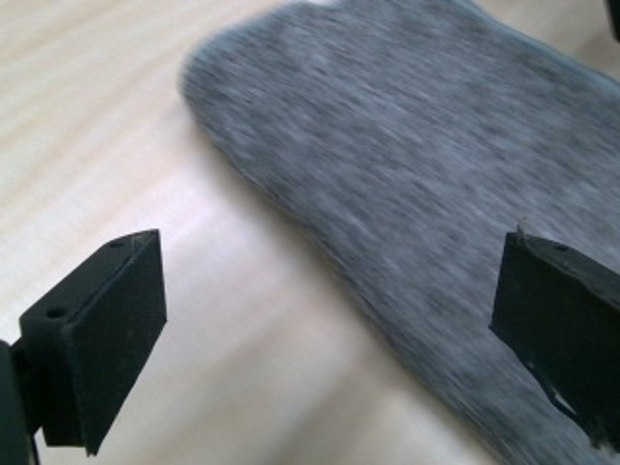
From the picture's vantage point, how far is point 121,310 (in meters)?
0.075

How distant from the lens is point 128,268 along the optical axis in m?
0.078

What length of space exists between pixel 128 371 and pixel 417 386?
0.088 m

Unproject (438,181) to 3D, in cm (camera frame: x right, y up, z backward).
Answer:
(4.7, 1.9, -15.6)

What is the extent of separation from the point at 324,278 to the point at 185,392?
0.057m

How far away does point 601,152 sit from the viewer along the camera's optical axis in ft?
0.551

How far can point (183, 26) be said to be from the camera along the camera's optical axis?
0.191 meters

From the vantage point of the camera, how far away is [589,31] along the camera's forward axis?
21.0 cm

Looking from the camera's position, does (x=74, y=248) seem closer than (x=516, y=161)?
Yes

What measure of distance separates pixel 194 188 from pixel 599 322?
0.127 meters

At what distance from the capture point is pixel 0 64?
0.173 meters

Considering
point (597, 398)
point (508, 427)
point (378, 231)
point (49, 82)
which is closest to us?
point (597, 398)

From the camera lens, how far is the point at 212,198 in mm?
153

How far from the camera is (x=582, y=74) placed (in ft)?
0.586

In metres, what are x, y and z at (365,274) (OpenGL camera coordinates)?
(0.018, -0.014, -0.141)

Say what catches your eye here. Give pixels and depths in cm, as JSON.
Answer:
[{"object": "towel", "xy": [464, 183], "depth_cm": 15.6}]

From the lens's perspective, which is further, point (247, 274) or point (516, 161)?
point (516, 161)
